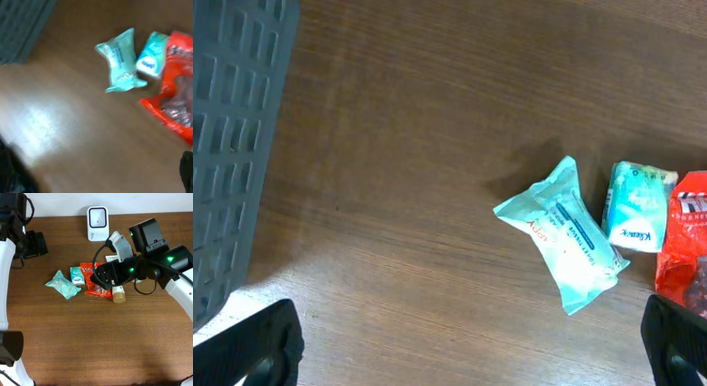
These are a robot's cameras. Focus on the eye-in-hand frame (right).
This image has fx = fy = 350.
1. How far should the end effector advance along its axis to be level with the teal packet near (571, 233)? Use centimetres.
About 18.1 centimetres
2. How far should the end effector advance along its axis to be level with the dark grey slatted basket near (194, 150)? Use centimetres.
About 14.4 centimetres
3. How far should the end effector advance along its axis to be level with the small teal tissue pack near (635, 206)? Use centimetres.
About 20.2 centimetres
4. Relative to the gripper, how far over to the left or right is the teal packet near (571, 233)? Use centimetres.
Right: 8.3 centimetres
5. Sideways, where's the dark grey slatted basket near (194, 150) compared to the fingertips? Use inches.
Left: 7.2 inches
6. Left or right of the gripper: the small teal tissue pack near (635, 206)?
Right
